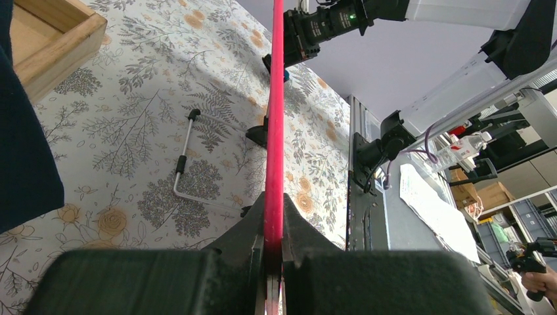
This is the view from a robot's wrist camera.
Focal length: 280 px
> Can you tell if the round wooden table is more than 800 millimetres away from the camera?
not in frame
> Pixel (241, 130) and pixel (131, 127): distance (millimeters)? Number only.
184
